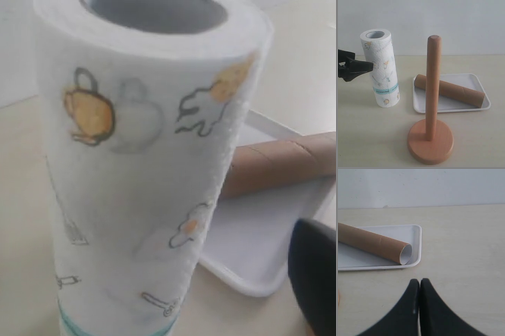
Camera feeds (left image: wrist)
How far does the TCP still need to travel forward to reach the level of the roll at pixel (x=143, y=174)? Roughly is fine. Answer: To be level with the roll at pixel (x=143, y=174), the gripper must still advance 1cm.
aligned with the roll at pixel (x=143, y=174) within 5cm? Yes or no? Answer: yes
